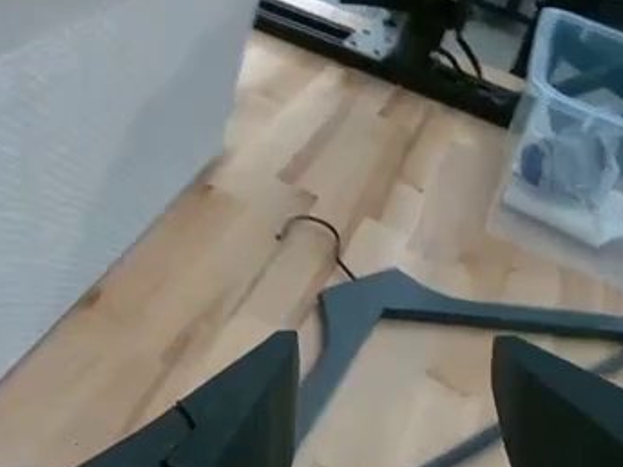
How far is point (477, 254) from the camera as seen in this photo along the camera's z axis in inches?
21.87

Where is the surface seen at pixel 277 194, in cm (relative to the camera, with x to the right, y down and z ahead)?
(-3.0, -3.5, 53.9)

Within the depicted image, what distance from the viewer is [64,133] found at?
28.1cm

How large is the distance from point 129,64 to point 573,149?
1.106 ft

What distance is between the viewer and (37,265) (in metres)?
0.317

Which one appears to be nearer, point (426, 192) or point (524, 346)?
point (524, 346)

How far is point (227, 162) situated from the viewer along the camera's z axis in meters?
0.553

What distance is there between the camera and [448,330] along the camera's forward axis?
0.469 meters

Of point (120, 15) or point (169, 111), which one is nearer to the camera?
point (120, 15)

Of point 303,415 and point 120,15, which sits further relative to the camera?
point 303,415

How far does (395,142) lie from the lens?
67.3cm

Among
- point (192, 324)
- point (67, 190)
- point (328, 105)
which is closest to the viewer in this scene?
point (67, 190)

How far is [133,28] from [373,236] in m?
0.297

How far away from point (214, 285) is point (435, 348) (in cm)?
17.7

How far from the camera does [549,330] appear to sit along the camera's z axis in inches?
19.39

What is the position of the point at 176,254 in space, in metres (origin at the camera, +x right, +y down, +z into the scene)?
(-0.101, 0.016, 0.449)

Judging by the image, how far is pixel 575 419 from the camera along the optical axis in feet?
0.238

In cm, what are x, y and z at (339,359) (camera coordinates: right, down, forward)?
(2.0, 8.9, 40.9)

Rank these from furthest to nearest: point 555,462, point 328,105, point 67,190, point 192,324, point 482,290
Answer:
point 328,105, point 482,290, point 192,324, point 67,190, point 555,462

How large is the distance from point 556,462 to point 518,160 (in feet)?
1.461

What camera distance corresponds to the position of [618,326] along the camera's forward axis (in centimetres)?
51.1

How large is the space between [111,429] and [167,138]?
191mm
